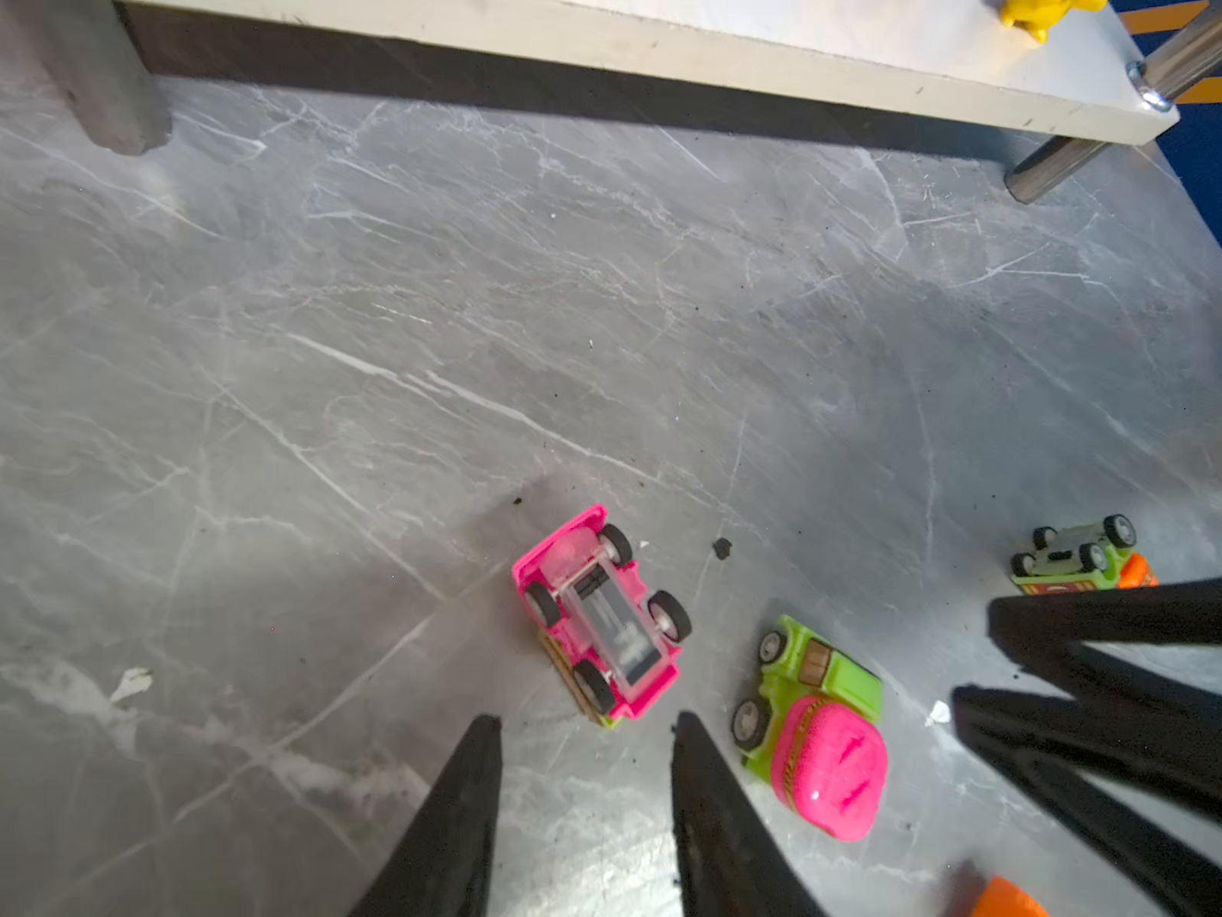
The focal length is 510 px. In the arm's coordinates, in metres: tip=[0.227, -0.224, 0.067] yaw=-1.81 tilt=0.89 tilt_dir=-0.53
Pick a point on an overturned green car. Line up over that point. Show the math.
Overturned green car: at (1078, 556)
Going straight down, the gripper lands at: (515, 718)
Gap right in the picture ≈ 0.221 m
Gap up in the picture ≈ 0.049 m
Picture right, in the arm's axes = (cos(yaw), sin(yaw)) = (cos(-1.81), sin(-1.81)) = (-0.237, -0.972)
Picture up, in the arm's axes = (-sin(yaw), cos(yaw)) = (0.972, -0.237)
Move = gap right × picture right + gap up × picture up = 0.221 × (-0.237, -0.972) + 0.049 × (0.972, -0.237) = (-0.005, -0.226) m
Target = tip + move = (0.227, -0.224) + (-0.005, -0.226) = (0.222, -0.450) m
Distance to move = √((-0.005)² + (-0.226)²) = 0.226 m
Lined up already (within 0.02 m)? 0.226 ≥ 0.02, so no
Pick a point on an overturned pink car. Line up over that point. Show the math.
Overturned pink car: at (599, 615)
Going straight down, the gripper lands at: (515, 718)
Gap right in the picture ≈ 0.012 m
Gap up in the picture ≈ 0.023 m
Picture right, in the arm's axes = (cos(yaw), sin(yaw)) = (cos(-1.81), sin(-1.81)) = (-0.237, -0.972)
Picture up, in the arm's axes = (-sin(yaw), cos(yaw)) = (0.972, -0.237)
Move = gap right × picture right + gap up × picture up = 0.012 × (-0.237, -0.972) + 0.023 × (0.972, -0.237) = (0.020, -0.017) m
Target = tip + move = (0.227, -0.224) + (0.020, -0.017) = (0.247, -0.241) m
Distance to move = √(0.020² + (-0.017)²) = 0.026 m
Lined up already (within 0.02 m)? 0.026 ≥ 0.02, so no
